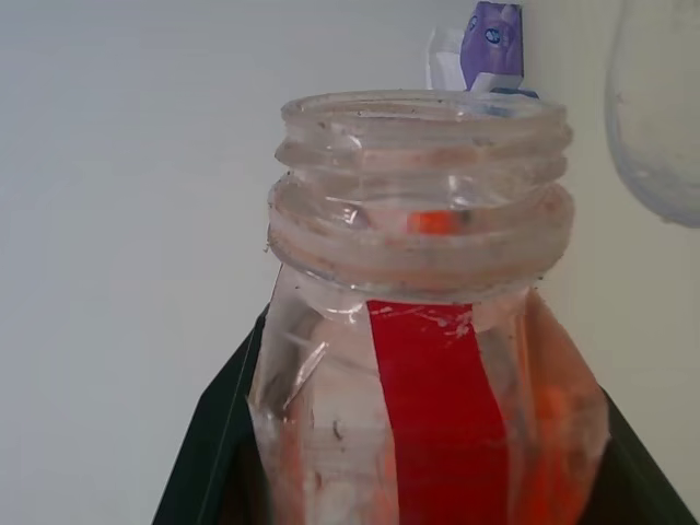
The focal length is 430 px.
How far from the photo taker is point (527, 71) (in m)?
0.553

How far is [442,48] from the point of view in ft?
2.124

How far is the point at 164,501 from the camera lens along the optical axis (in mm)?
58

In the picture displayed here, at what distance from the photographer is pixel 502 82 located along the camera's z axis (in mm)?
580

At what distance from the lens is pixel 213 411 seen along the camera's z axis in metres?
0.067

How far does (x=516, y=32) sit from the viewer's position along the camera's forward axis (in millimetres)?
589

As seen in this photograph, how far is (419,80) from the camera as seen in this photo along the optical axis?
0.671m

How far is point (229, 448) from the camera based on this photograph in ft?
0.203

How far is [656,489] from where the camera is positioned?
0.063 m
